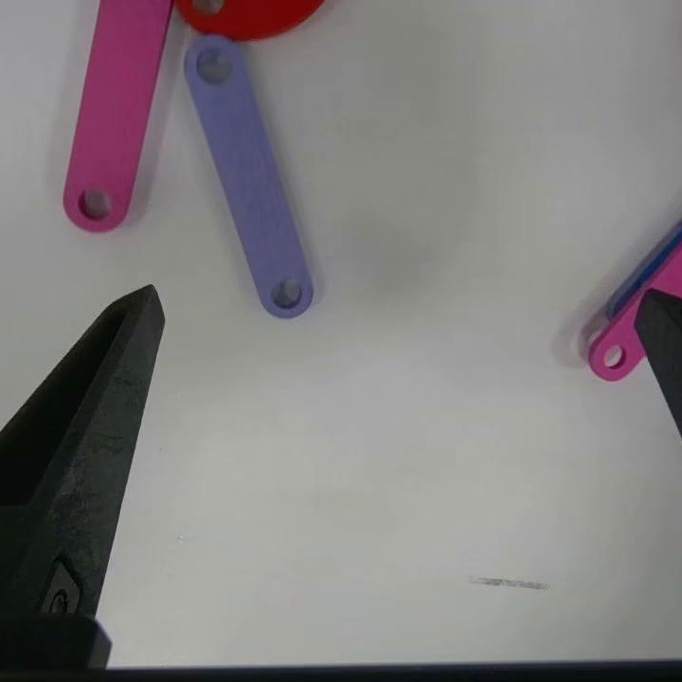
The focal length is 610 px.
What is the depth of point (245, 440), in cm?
21.5
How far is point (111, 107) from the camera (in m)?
0.177
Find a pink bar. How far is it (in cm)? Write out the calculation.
Location: (115, 114)
Endpoints: (80, 106), (148, 119)
Apparent span = sqrt((148 - 80)^2 + (119 - 106)^2) = 69 px
True span ≈ 1.9 cm
Distance from the camera = focal length * true span / apparent span = 610 * 1.9 / 69 = 16.8 cm
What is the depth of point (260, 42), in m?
0.187
